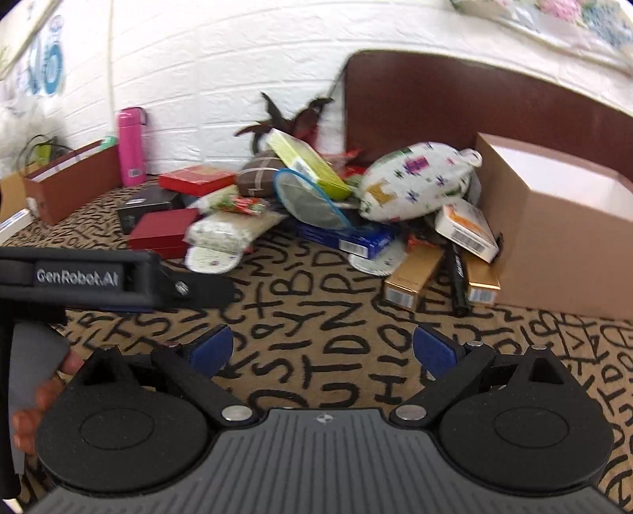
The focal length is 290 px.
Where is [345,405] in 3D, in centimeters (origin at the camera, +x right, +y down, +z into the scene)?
(1.3, 9.7, 17.5)

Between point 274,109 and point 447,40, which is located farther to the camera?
point 274,109

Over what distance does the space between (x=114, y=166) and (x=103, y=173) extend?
3.9 cm

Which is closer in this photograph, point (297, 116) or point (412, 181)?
point (412, 181)

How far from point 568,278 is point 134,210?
1.749 feet

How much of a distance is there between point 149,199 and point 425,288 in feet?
1.272

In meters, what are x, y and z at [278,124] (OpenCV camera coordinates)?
(-0.083, -0.235, 0.490)

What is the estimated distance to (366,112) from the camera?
1.475 ft

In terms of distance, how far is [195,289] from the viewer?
146 mm

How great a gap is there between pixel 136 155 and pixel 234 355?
622 mm

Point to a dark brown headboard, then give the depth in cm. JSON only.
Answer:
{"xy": [455, 106], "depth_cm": 39.6}

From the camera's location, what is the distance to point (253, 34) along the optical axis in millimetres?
434

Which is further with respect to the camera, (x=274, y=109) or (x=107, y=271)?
(x=274, y=109)

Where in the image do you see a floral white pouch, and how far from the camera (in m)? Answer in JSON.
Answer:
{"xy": [415, 183], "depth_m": 0.269}

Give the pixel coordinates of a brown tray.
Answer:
[71, 186]

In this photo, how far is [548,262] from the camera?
21.1cm

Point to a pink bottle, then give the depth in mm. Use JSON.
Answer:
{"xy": [128, 146], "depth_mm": 556}

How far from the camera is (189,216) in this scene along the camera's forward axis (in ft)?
1.117

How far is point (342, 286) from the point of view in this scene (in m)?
0.284

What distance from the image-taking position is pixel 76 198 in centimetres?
48.0

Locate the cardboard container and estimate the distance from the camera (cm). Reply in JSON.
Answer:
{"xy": [562, 233], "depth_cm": 19.2}

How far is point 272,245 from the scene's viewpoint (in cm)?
34.7
